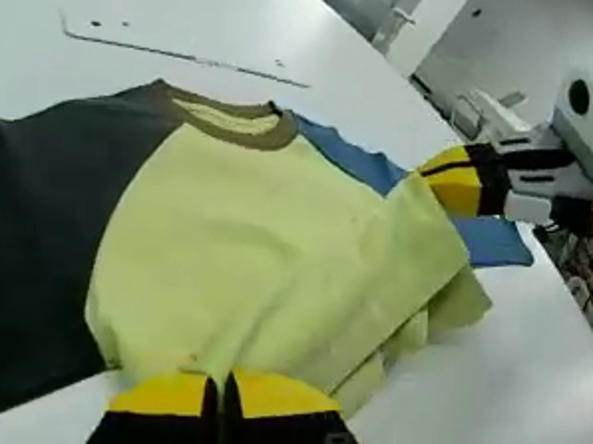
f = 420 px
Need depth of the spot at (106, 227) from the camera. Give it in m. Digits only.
0.186

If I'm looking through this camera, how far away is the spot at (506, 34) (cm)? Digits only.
407.0

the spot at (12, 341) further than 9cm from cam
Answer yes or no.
yes

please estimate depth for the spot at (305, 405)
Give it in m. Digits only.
0.094

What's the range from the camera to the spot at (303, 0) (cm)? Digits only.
86.0

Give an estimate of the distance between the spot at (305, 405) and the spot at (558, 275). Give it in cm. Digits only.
72.6

